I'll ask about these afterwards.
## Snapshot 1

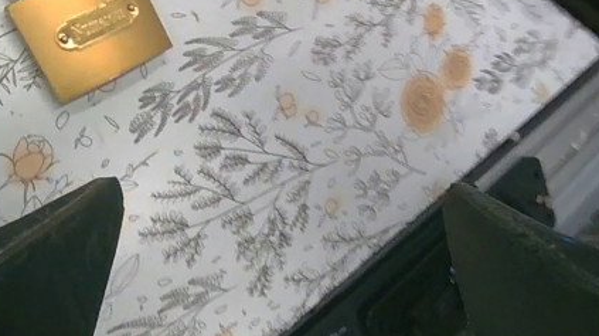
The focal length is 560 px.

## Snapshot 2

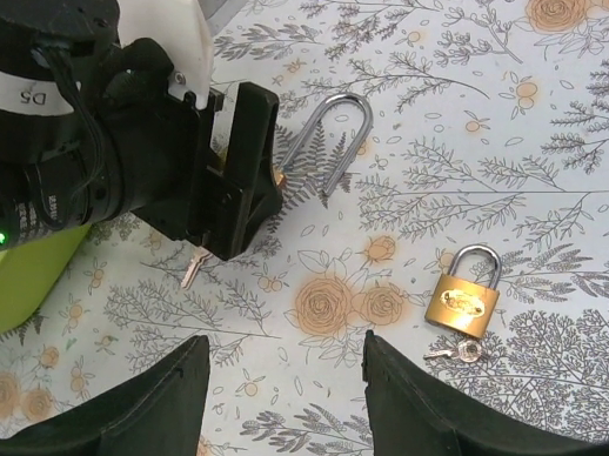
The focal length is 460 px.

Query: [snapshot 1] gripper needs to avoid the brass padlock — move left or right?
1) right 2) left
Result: 1
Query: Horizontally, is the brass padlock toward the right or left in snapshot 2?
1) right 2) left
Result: 1
